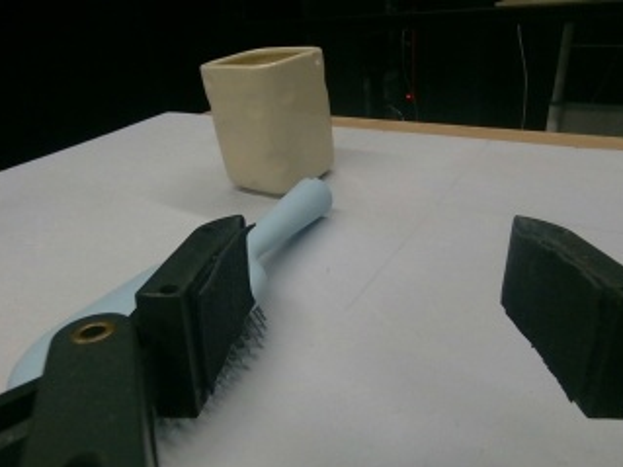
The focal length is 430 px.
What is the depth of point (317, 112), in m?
0.353
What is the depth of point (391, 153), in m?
0.426
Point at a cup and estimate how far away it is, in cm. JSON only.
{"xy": [264, 84], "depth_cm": 31.1}
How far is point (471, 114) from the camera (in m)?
1.689
